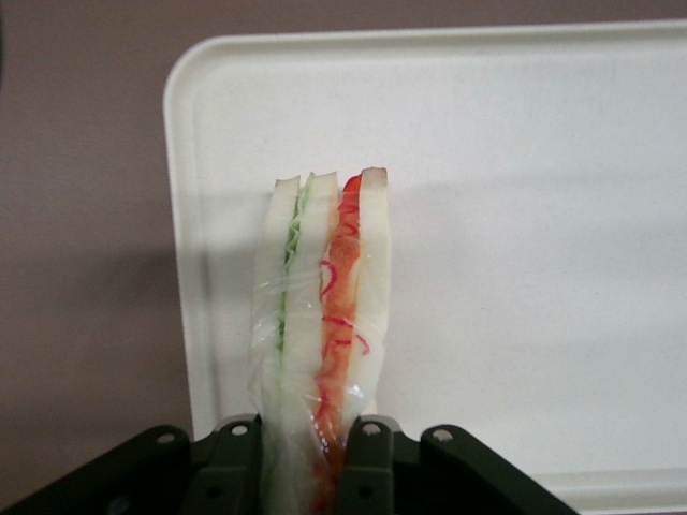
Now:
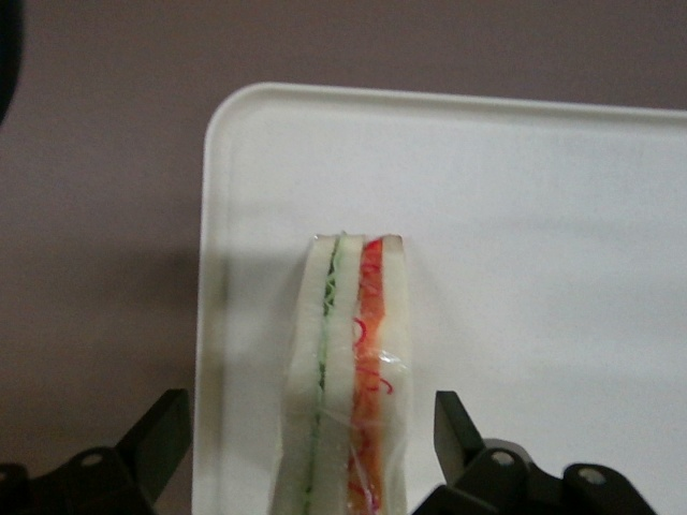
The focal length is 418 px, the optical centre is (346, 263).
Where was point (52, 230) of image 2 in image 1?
[17, 218]
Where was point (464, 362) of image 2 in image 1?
[454, 305]
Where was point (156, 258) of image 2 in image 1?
[130, 235]
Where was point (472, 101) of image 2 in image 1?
[436, 34]
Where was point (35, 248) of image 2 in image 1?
[3, 239]
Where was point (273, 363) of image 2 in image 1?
hidden
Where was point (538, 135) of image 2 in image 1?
[507, 64]
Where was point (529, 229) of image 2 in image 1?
[507, 163]
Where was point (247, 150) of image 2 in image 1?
[209, 112]
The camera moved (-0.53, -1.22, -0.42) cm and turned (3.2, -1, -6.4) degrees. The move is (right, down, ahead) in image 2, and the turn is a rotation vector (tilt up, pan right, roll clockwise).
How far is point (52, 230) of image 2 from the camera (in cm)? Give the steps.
In image 1: (17, 218)
Lens distortion: small
Corrected for the turn = (17, 218) rotated by (-3.2, 1, 6.4) degrees = (36, 207)
Parallax in y = 207 - 230 = -23 px
Pixels from centre = 207 - 263 = -56 px
Depth = (focal length * move down - pixels from centre * move ahead) / parallax = (418 * (-1.22) - (-56) * (-0.42)) / (-23) = (-509.96 - 23.52) / (-23) = -533.48 / (-23) = 23.2 cm
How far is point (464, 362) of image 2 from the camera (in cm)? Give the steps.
In image 1: (454, 305)
Lens distortion: small
Corrected for the turn = (454, 305) rotated by (-3.2, 1, 6.4) degrees = (456, 341)
Parallax in y = 341 - 362 = -21 px
Pixels from centre = 341 - 263 = 78 px
Depth = (focal length * move down - pixels from centre * move ahead) / parallax = (418 * (-1.22) - 78 * (-0.42)) / (-21) = (-509.96 - (-32.76)) / (-21) = -477.2 / (-21) = 22.7 cm
